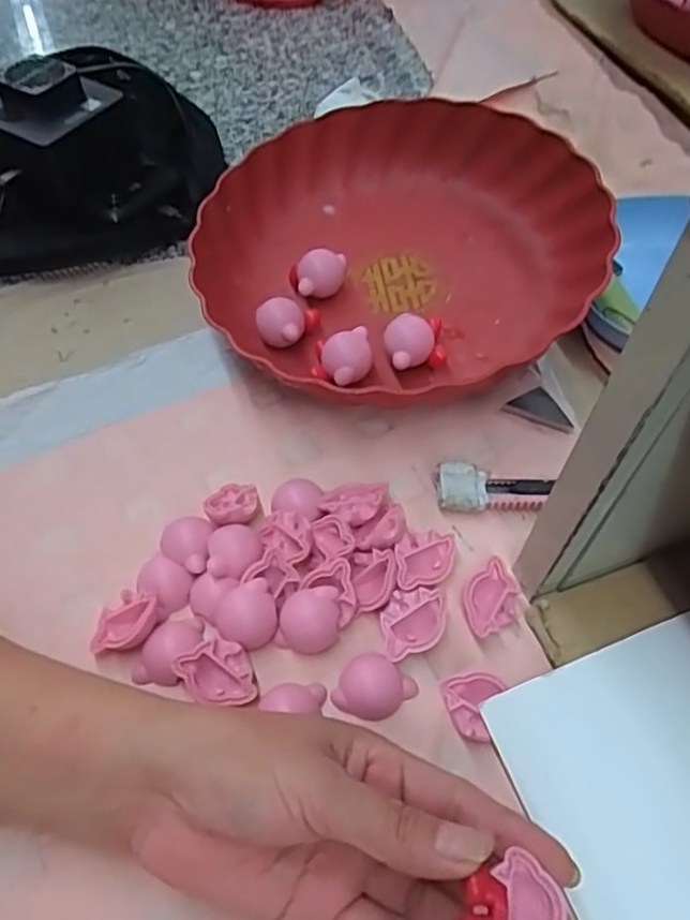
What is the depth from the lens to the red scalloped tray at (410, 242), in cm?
44.3
